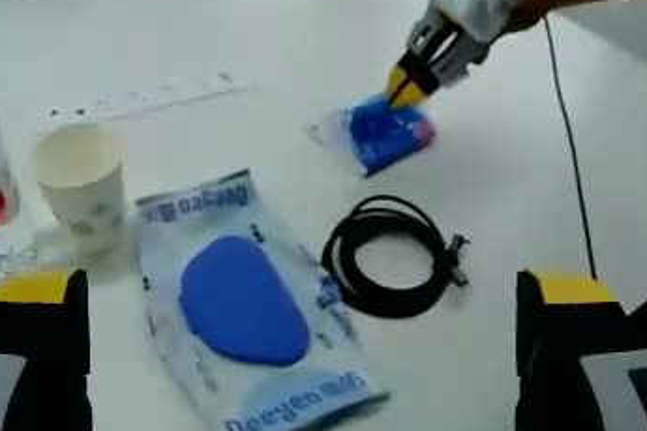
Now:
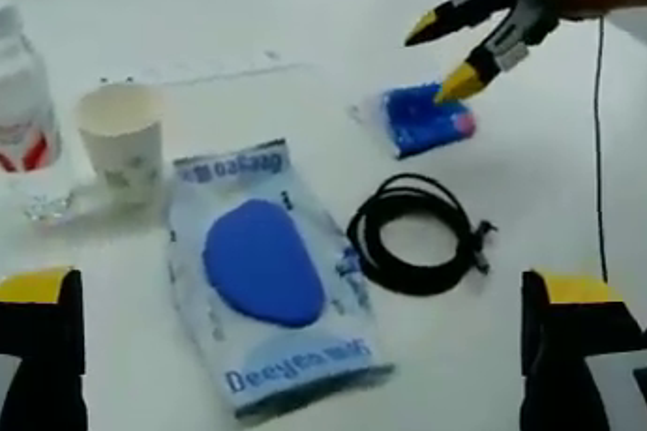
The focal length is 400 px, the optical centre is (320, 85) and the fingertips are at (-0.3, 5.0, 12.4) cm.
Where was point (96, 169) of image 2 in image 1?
[58, 217]
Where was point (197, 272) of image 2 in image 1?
[177, 320]
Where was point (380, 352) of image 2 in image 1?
[374, 382]
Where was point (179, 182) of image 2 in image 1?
[144, 223]
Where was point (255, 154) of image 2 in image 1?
[220, 188]
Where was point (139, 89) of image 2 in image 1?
[94, 128]
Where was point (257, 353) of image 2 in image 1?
[253, 398]
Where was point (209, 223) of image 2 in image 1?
[181, 266]
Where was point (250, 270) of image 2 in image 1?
[230, 312]
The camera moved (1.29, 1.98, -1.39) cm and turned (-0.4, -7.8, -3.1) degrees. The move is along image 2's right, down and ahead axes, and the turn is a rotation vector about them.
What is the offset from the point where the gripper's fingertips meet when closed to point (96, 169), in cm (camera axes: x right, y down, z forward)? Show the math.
Same point in image 1: (58, 217)
Lens distortion: too large to triangulate
Depth by eye ≈ 26.0 cm
Right of the camera ≈ -16.7 cm
Down from the camera ≈ 6.2 cm
Offset = (right, down, depth) − fingertips = (-16.7, 6.2, 26.0) − (-0.3, 5.0, 12.4) = (-16.4, 1.2, 13.6) cm
If I closed now, would that point be between the fingertips? no
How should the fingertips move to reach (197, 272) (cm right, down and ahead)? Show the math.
Same point in image 1: (177, 320)
Lens distortion: too large to triangulate
Depth by eye ≈ 25.0 cm
Right of the camera ≈ -8.6 cm
Down from the camera ≈ 13.1 cm
Offset = (right, down, depth) − fingertips = (-8.6, 13.1, 25.0) − (-0.3, 5.0, 12.4) = (-8.3, 8.1, 12.6) cm
If I closed now, would that point be between the fingertips? no
